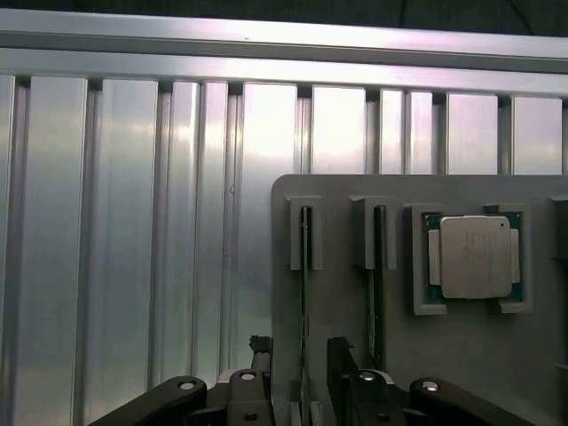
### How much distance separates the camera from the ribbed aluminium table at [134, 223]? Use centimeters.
19.6 centimetres.

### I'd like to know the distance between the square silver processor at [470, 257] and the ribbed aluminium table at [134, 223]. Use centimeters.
18.2 centimetres.

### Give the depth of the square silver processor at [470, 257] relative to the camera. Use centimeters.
18.0 centimetres.

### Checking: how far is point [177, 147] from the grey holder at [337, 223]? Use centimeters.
10.0 centimetres.

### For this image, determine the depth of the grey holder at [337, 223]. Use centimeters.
19.2 centimetres.

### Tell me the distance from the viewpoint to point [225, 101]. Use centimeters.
20.1 centimetres.

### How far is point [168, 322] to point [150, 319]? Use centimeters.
1.0 centimetres.

